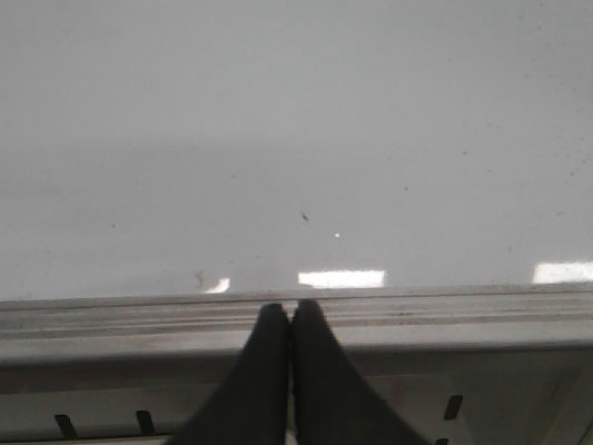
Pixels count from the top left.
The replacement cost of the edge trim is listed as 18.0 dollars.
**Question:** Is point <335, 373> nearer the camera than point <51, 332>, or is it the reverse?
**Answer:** point <335, 373>

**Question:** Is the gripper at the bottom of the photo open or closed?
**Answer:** The gripper appears to be closed.

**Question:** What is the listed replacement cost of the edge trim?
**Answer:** The listed replacement cost is 18.0 dollars.

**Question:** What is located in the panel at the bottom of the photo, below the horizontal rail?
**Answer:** Small dark slanted marks or slots.

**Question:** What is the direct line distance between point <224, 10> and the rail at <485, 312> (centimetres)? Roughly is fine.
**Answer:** 14

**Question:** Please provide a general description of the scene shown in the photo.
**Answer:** The photo shows a broad, pale grey surface with scattered small dark specks and a few bright reflections. A grey rail runs horizontally along its near edge, and the dark gripper is visible at the bottom centre.

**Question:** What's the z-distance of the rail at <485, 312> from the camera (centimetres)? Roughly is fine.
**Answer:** 18

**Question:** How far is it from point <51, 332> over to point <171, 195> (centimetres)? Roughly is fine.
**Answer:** 6

